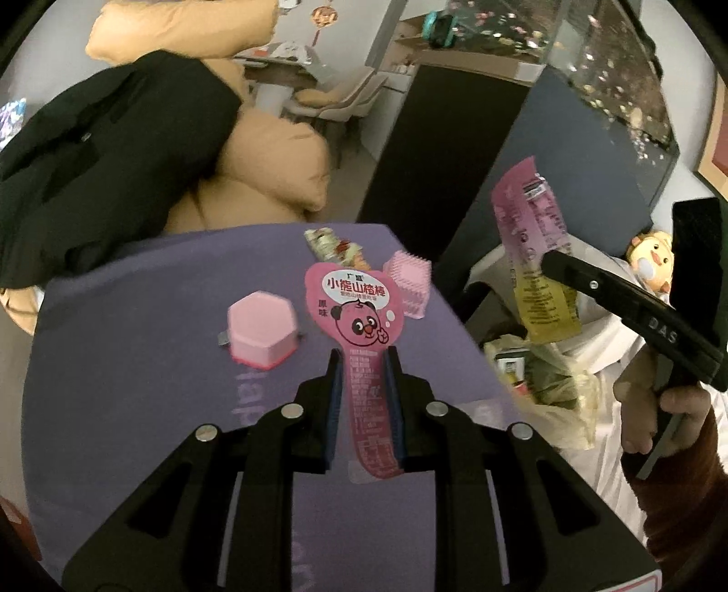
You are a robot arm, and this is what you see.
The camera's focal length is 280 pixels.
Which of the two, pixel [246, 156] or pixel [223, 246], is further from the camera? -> pixel [246, 156]
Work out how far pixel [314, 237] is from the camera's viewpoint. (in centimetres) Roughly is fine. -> 36
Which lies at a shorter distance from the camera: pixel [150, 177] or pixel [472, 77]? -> pixel [150, 177]
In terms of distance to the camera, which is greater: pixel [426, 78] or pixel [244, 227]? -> pixel [426, 78]
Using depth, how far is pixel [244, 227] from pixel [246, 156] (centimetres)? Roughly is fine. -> 20
